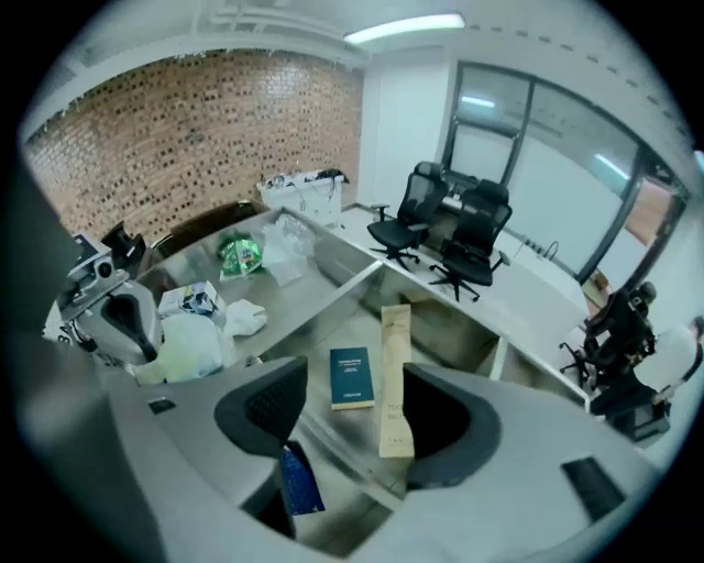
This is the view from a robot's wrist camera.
Depth check: which is nearer the camera, the spot at pixel (374, 230) or the tan packet? Don't guess: give null if it isn't shown.
Answer: The tan packet.
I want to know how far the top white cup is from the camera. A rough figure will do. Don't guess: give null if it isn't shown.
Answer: null
What's the 3D distance the spot at pixel (285, 168) to the spot at pixel (321, 214)? A rough figure will do.
Answer: 81 cm.
